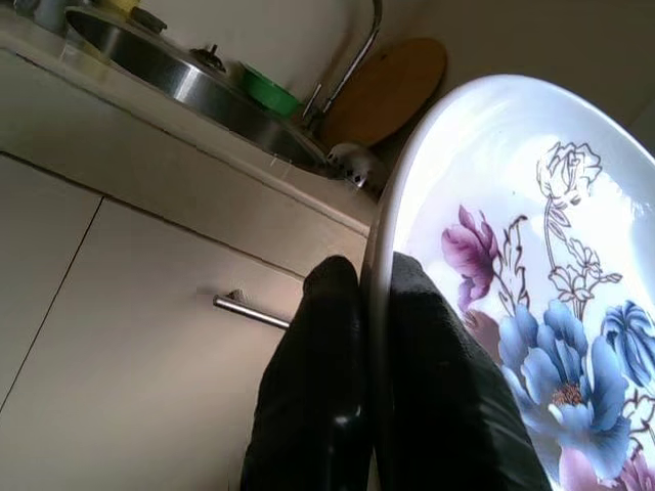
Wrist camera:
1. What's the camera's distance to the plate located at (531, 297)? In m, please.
0.144m.
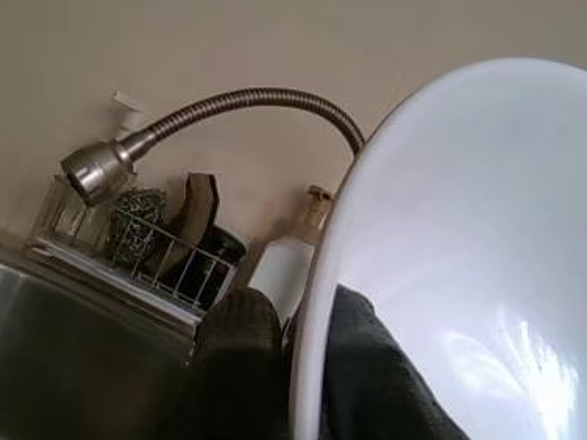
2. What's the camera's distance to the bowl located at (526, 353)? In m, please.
0.152m.
